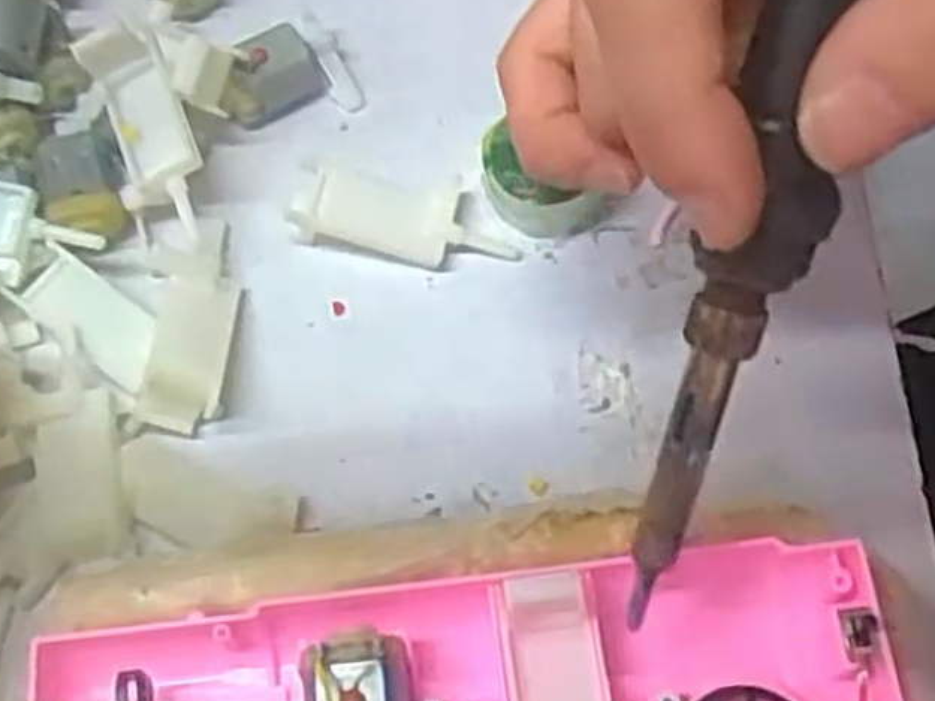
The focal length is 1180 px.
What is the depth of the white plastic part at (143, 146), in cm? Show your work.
Edges: (115, 23), (190, 242)
Real span ≈ 6.0 cm
Span in the image = sqrt((190 - 115)^2 + (242 - 23)^2) = 231 px
Distance = focal length * real span / span in the image = 1180 * 6.0 / 231 = 30.6 cm
